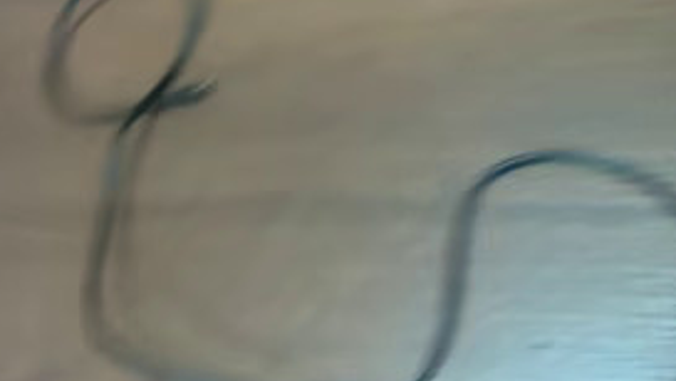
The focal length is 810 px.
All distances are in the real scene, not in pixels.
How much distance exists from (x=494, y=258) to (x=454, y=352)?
1.97 inches

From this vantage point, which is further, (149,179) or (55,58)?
(55,58)

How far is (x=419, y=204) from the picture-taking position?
1.385 ft

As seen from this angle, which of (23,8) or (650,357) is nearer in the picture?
(650,357)

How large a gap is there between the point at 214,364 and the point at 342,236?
9.3 centimetres

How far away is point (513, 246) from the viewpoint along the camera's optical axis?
1.301 ft

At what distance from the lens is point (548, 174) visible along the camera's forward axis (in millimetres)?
402

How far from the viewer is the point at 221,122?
48.3 centimetres

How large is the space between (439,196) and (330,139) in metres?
0.07

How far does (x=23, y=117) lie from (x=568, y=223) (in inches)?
13.67

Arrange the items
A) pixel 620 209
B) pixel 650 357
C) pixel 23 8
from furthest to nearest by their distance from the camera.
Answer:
1. pixel 23 8
2. pixel 620 209
3. pixel 650 357

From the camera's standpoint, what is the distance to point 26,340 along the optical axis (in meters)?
0.48

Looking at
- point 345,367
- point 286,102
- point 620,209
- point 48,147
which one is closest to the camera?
point 620,209

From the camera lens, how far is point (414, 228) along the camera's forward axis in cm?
41.8

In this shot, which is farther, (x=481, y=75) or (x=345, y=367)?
(x=481, y=75)

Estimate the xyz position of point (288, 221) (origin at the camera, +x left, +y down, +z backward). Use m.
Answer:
(0.025, 0.016, -0.446)

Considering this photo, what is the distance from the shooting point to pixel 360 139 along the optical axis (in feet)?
1.47

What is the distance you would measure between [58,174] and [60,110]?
4.4cm

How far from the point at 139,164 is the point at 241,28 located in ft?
0.33

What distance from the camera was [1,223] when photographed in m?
0.52

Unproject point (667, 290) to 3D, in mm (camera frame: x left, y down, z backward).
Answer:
(-155, 48, -363)

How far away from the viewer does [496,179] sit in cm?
41.2

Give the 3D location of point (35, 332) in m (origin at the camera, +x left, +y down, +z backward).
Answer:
(0.164, 0.078, -0.480)
